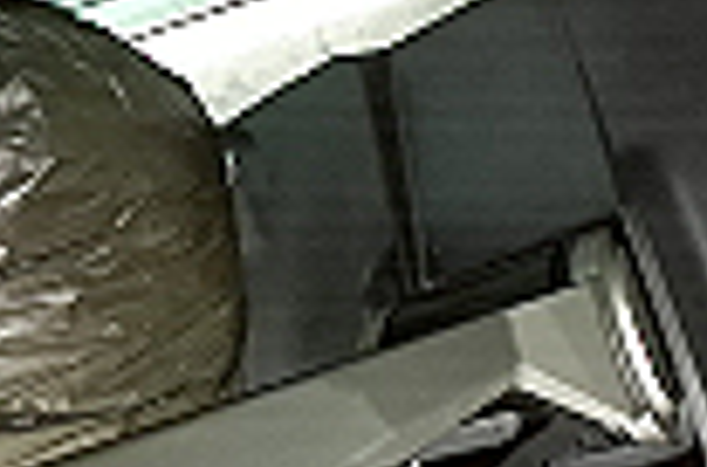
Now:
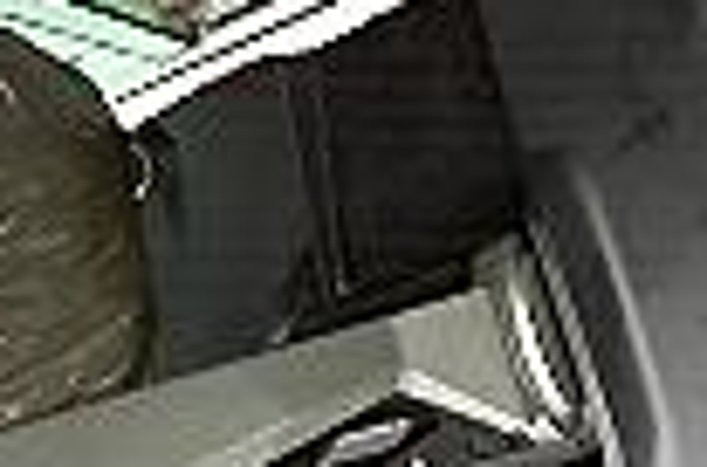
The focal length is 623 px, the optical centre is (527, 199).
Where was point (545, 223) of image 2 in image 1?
[640, 218]
